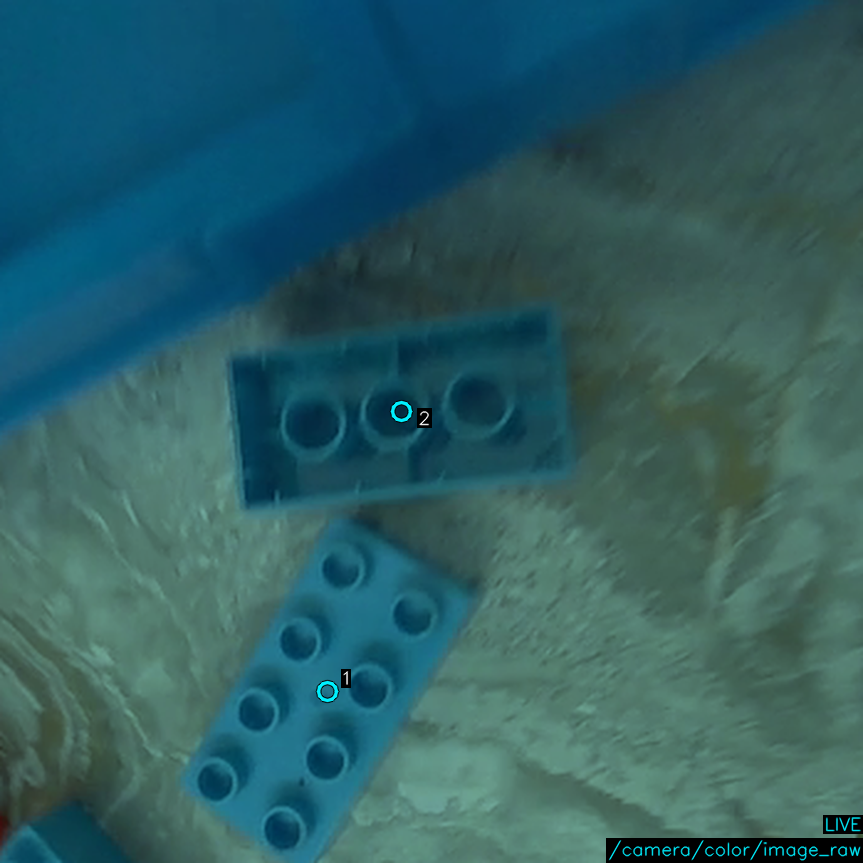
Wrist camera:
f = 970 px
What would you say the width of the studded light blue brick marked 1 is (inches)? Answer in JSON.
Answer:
{"result_in": 1.2}
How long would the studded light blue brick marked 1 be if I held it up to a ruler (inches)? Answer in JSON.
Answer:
{"result_in": 2.5}
